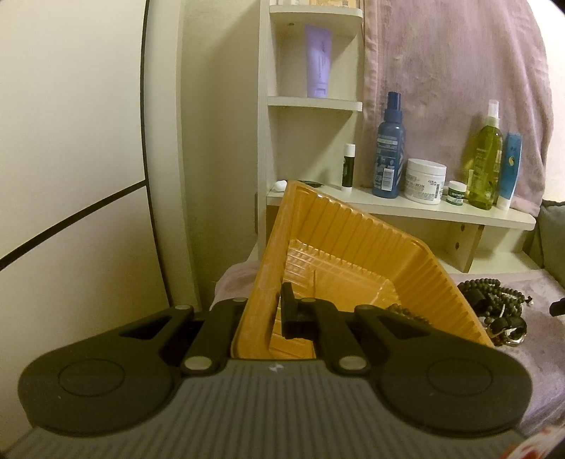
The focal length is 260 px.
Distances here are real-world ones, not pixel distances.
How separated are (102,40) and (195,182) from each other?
299 mm

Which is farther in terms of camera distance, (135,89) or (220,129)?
(220,129)

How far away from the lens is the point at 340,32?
11.87 inches

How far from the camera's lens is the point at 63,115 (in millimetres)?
210

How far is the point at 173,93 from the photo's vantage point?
0.354m

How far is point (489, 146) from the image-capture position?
0.294 meters

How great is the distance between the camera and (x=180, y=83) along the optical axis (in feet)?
1.178

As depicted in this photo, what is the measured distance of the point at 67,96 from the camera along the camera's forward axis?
0.681 feet

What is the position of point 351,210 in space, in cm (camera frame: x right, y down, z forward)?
(9.2, -1.6, 31.1)

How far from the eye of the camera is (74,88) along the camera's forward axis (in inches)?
8.46

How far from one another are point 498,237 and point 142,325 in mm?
588

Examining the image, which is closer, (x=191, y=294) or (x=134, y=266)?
(x=134, y=266)

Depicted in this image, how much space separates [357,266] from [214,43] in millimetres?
407

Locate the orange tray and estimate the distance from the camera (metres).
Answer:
[353,240], 0.319 metres

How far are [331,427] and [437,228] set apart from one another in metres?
0.467

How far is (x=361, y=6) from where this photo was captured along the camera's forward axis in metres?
0.285

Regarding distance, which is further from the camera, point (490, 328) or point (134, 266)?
point (134, 266)

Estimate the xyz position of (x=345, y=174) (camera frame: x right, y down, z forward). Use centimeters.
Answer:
(10.0, -7.0, 36.3)
